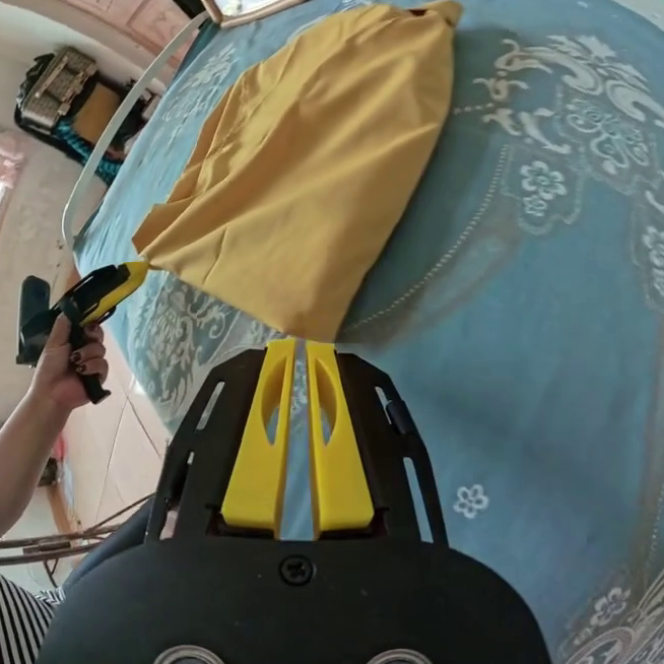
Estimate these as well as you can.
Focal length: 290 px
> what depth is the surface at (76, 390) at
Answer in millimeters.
262 millimeters
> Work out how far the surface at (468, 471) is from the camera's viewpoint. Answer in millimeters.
183 millimeters
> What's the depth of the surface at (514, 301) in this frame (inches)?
7.4 inches
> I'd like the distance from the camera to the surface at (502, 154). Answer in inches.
7.8 inches
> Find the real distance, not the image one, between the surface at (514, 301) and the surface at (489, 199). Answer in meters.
0.086 meters
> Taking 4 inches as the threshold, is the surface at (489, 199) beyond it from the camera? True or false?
True
